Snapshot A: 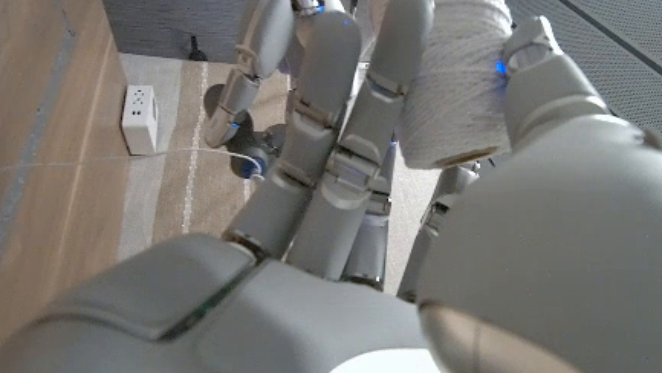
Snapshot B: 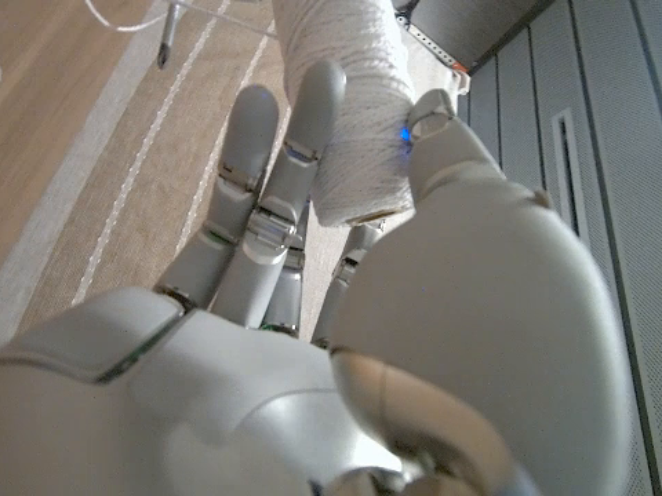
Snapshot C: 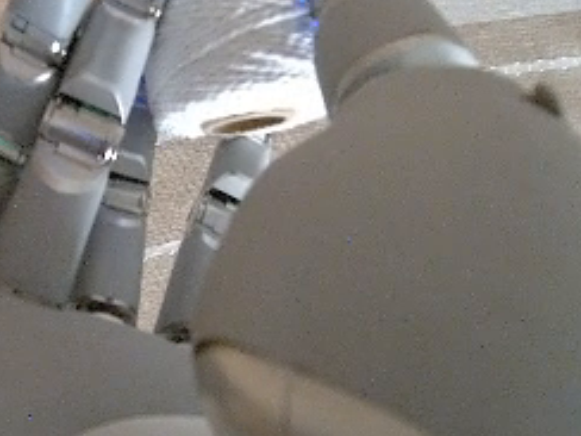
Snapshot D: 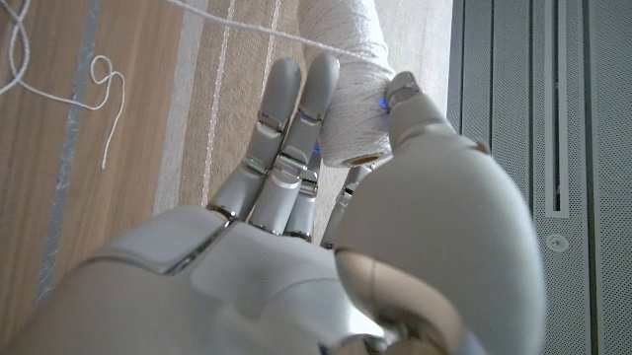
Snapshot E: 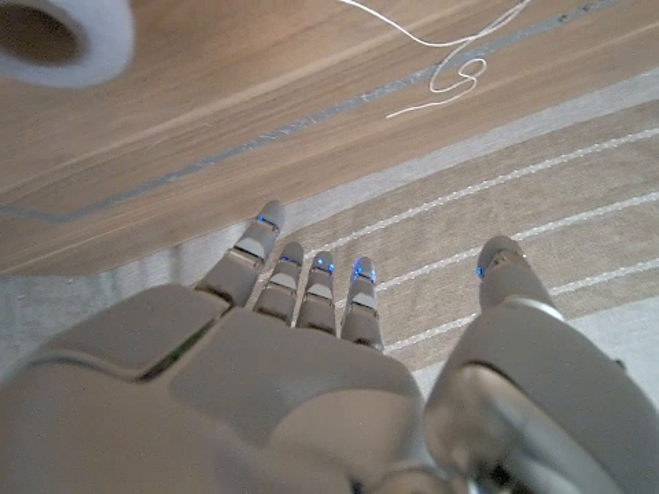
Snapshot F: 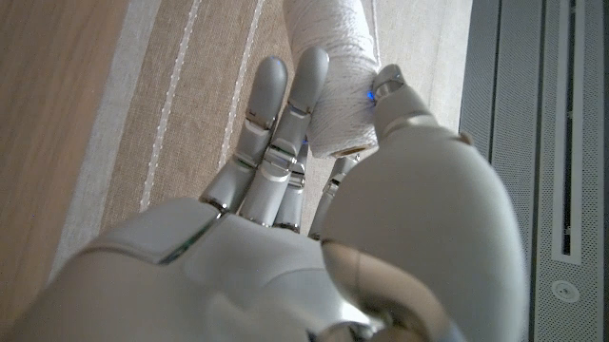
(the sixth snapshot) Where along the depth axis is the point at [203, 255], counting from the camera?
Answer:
2.4 inches
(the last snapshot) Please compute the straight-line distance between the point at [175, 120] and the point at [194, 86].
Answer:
2.6 inches
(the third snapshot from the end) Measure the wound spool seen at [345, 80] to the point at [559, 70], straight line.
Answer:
56.6 inches
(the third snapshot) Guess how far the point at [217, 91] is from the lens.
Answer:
4.3 inches
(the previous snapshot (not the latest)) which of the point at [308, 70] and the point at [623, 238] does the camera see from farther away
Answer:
The point at [623, 238]
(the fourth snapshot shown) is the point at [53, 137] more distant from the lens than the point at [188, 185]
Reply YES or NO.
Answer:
NO
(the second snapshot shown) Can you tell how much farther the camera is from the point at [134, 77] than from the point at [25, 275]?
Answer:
6.1 inches
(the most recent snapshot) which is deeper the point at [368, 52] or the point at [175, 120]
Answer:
The point at [175, 120]
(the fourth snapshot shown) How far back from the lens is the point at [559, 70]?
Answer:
38.1 inches
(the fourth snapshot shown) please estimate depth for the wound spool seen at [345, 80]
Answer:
4.3 inches
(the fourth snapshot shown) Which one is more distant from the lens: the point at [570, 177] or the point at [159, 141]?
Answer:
The point at [570, 177]
